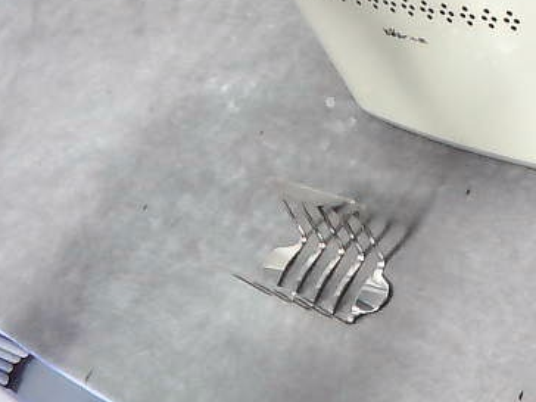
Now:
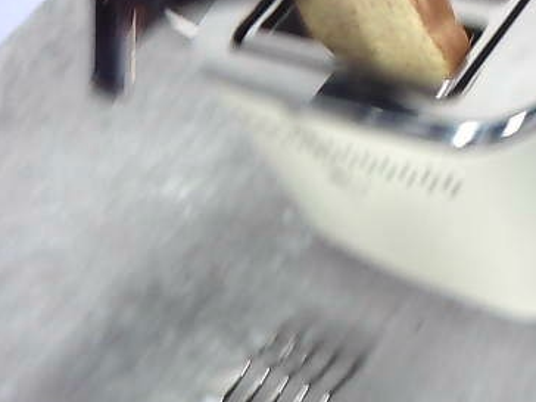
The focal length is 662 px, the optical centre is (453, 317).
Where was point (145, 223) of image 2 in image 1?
[190, 118]
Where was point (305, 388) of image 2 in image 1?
[360, 257]
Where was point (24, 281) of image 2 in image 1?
[77, 180]
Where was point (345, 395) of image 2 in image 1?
[401, 258]
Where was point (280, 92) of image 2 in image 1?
out of view
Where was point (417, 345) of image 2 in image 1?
[467, 209]
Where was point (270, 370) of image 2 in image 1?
[325, 245]
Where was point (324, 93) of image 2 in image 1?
out of view
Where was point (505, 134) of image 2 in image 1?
out of view
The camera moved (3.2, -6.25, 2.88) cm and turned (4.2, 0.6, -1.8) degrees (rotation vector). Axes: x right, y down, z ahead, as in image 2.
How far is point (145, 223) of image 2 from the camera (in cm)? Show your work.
Match in image 1: (190, 118)
Lens distortion: small
With the camera's turn undone = (190, 118) rotated by (-4.2, -0.6, 1.8) degrees = (193, 161)
Parallax in y = 161 − 223 = -62 px
Pixels from centre = 161 − 317 = -156 px
Depth = (focal length × move down − pixels from centre × move ahead) ÷ parallax = (662 × (-6.25) − (-156) × 2.88) ÷ (-62) = (-4137.5 − (-449.28)) ÷ (-62) = -3688.22 ÷ (-62) = 59.5 cm
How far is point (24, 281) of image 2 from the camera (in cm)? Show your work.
Match in image 1: (77, 180)
Lens distortion: small
With the camera's turn undone = (77, 180) rotated by (-4.2, -0.6, 1.8) degrees = (76, 218)
Parallax in y = 218 − 281 = -63 px
Pixels from centre = 218 − 317 = -99 px
Depth = (focal length × move down − pixels from centre × move ahead) ÷ parallax = (662 × (-6.25) − (-99) × 2.88) ÷ (-63) = (-4137.5 − (-285.12)) ÷ (-63) = -3852.38 ÷ (-63) = 61.1 cm
